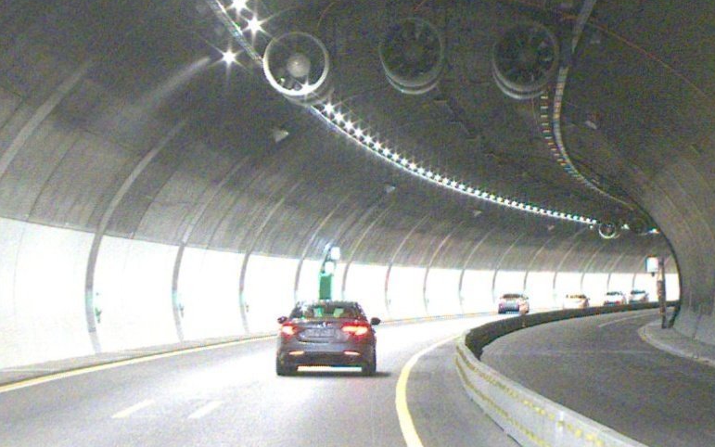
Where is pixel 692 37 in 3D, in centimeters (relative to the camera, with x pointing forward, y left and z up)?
(6629, -694, 382)

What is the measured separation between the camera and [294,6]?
68.4 m

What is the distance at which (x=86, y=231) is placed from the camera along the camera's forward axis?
72587 millimetres

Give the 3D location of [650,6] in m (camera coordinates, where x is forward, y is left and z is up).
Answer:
(65.12, -5.96, 4.40)

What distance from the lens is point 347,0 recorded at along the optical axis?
70604 mm

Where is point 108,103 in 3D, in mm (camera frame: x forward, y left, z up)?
(63492, 4977, 2374)

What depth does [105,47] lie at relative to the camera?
5732 cm

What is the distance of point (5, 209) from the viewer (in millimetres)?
59262

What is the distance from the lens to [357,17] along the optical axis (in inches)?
2827

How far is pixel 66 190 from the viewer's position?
66967 mm

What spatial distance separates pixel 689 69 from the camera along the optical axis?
7296 centimetres

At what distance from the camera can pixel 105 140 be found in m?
67.6

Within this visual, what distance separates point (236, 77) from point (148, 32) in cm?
1664
